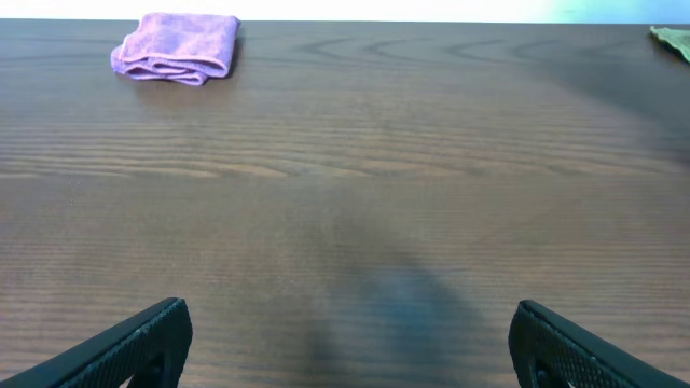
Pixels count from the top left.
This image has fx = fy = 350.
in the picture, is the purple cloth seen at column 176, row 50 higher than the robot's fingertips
Yes.
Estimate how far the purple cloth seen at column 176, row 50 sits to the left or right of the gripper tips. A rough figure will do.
20 centimetres to the left or so.
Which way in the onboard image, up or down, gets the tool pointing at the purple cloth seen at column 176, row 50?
Head up to aim at the purple cloth seen at column 176, row 50.
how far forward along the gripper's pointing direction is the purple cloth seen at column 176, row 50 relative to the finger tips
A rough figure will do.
That'd be 36 centimetres.
